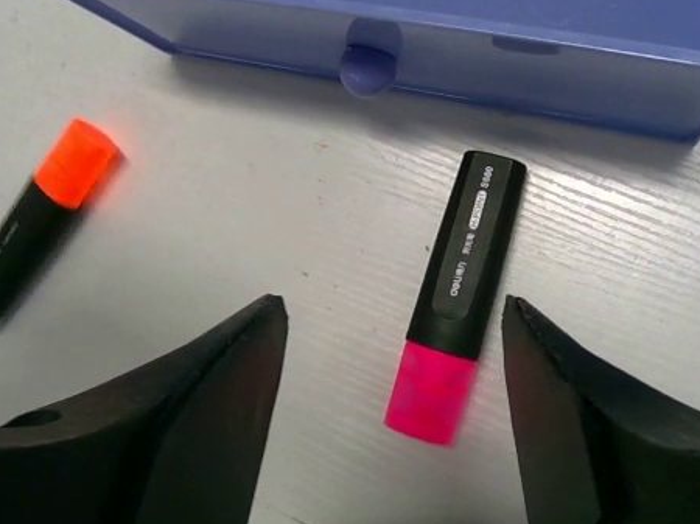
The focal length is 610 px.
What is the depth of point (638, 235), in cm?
21.3
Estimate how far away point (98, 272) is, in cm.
27.1
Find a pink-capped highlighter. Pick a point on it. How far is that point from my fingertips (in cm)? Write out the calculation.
Where the fingertips would meet: at (393, 310), depth: about 14.9 cm
Pink-capped highlighter: at (437, 372), depth: about 21.3 cm
Forward = object depth - fingertip depth = 21.3 - 14.9 = 6.4 cm
Right of the fingertips: about 1.3 cm
Down from the fingertips: about 2.9 cm
Total distance = sqrt(forward^2 + right^2 + down^2) = sqrt(6.4^2 + 1.3^2 + 2.9^2) = 7.1 cm
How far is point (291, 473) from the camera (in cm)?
24.0
